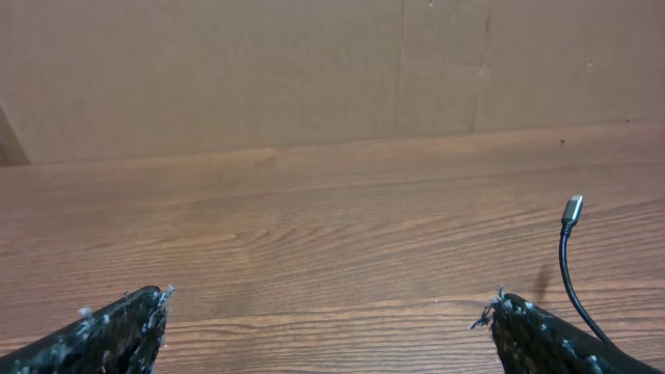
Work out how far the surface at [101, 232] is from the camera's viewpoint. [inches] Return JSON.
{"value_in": 16.3}
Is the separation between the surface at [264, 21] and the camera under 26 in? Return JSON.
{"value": true}
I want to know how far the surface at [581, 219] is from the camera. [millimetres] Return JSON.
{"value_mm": 390}
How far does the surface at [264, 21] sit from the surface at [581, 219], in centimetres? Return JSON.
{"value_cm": 51.2}
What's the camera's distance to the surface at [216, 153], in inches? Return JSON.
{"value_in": 23.8}
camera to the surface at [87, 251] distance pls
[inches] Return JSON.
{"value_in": 15.1}
